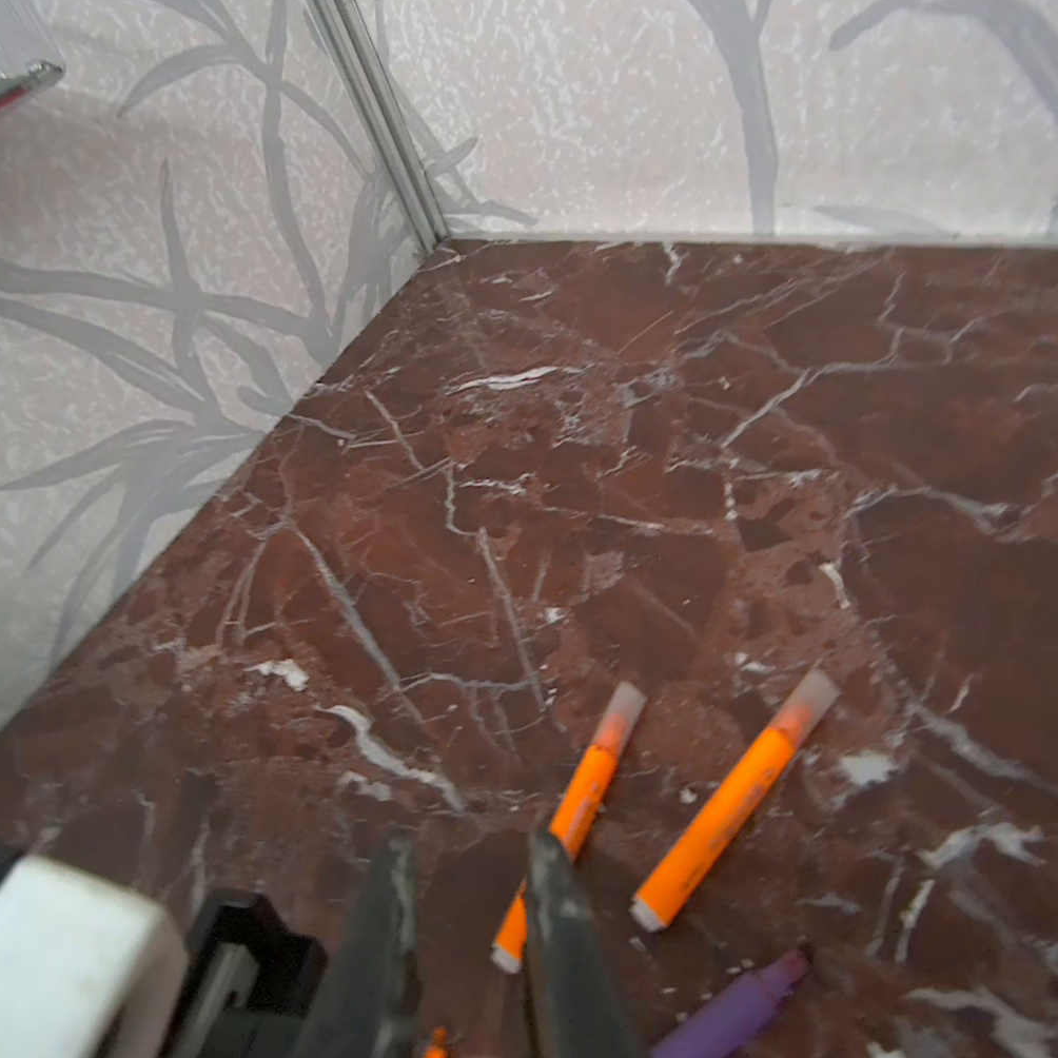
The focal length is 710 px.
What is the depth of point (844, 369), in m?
0.470
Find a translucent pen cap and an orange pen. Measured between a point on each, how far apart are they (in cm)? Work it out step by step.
Translucent pen cap: at (811, 700), depth: about 33.2 cm
Orange pen: at (678, 876), depth: about 30.4 cm
Gap across the image: about 9.4 cm
Depth gap = 33.2 - 30.4 = 2.8 cm
Straight-line distance = sqrt(gap across the image^2 + depth gap^2) = sqrt(9.4^2 + 2.8^2) = 9.8 cm
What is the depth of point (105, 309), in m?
0.628
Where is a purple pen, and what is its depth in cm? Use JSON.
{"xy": [741, 1007], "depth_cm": 26.8}
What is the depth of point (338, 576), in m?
0.526
